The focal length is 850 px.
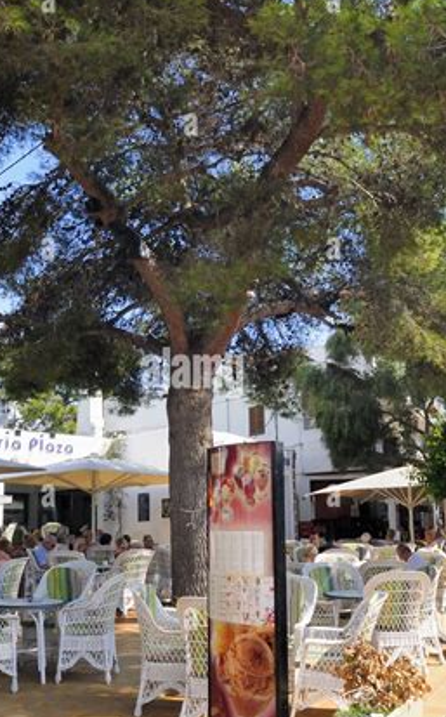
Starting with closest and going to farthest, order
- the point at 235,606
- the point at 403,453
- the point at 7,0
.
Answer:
the point at 235,606 → the point at 7,0 → the point at 403,453

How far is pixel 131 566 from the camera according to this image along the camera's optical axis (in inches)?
375

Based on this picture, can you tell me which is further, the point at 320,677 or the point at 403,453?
the point at 403,453

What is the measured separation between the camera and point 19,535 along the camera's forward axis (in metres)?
18.5

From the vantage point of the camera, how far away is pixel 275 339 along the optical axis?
12365 mm

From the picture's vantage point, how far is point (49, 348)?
9.58m

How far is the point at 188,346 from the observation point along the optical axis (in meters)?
9.23

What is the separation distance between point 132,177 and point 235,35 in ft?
7.09

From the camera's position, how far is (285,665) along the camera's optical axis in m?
4.36

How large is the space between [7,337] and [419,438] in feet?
59.6

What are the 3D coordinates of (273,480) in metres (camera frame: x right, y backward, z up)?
(0.26, -4.37, -0.63)

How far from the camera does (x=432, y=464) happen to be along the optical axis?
962 cm

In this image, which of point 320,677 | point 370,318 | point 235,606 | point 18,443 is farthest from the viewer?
point 18,443

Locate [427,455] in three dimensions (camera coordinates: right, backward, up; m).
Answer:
(2.37, -9.93, -1.14)

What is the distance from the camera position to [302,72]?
21.5 feet

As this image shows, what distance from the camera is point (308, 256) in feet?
31.7

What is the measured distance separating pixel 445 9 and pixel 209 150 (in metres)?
3.24

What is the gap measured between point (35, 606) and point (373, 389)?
1848cm

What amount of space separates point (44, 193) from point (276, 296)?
298cm

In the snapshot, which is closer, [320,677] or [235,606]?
[235,606]

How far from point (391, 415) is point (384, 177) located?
54.9ft

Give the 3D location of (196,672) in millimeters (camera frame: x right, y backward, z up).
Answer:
(-165, -5281, -1994)

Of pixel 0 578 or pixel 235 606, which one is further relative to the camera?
pixel 0 578
